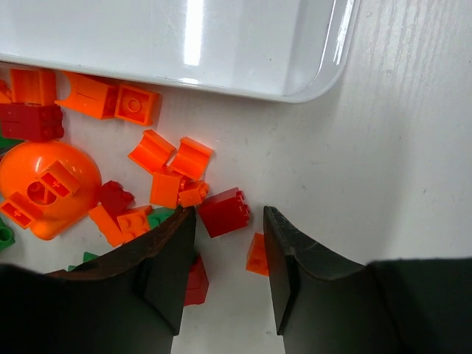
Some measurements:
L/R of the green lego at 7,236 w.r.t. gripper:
left
